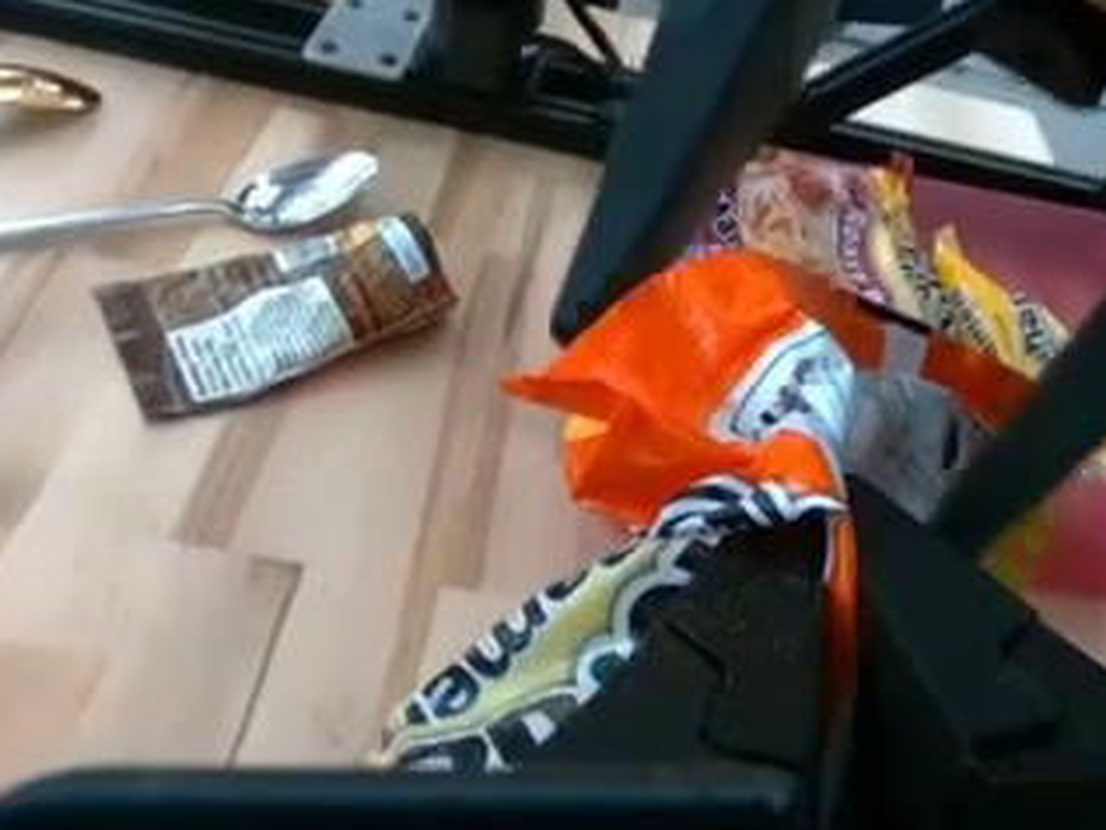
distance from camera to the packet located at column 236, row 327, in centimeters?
Close to 43.4cm.
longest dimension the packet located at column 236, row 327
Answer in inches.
Probably 4.9in.
